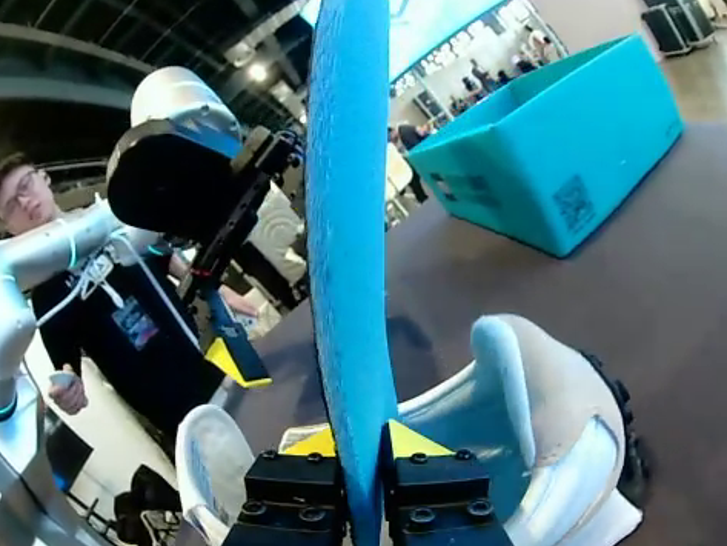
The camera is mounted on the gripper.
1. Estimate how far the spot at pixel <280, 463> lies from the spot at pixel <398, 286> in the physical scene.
Around 43.7 cm.
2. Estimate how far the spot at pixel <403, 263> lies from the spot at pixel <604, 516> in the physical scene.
Around 50.9 cm.
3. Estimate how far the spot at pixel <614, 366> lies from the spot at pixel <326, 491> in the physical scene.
Around 18.8 cm.
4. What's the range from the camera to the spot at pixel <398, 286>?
Around 50.2 cm.
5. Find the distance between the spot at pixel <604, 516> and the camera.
Around 7.0 cm.
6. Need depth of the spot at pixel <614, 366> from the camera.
Around 15.2 cm.
